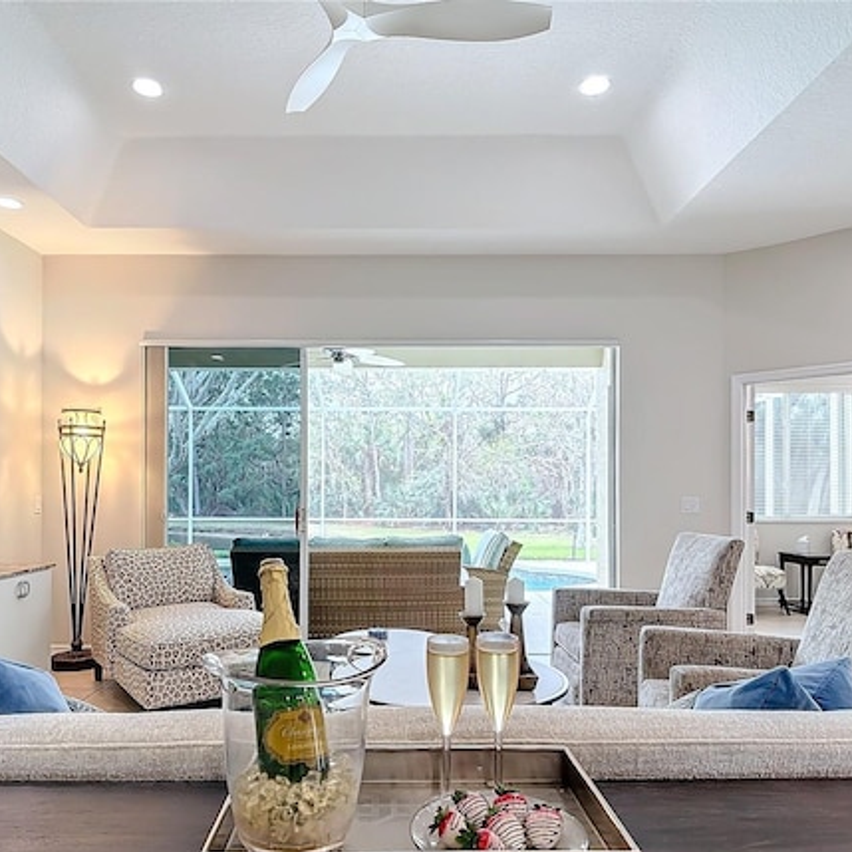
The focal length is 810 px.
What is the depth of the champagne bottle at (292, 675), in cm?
93.9
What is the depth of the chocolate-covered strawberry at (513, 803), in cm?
97.3
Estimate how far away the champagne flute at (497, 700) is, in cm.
113.1
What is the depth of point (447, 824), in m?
0.945
